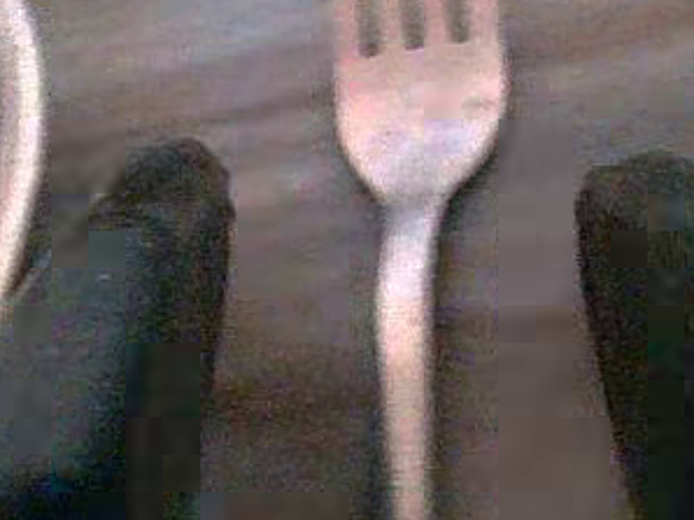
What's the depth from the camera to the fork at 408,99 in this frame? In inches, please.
About 4.7 inches
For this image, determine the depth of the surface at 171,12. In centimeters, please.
About 14.3 centimeters
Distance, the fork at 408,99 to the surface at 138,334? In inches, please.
About 2.3 inches
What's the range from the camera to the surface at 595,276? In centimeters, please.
About 9.8 centimeters
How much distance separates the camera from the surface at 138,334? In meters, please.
About 0.072 meters
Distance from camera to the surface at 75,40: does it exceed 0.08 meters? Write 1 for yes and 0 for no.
1
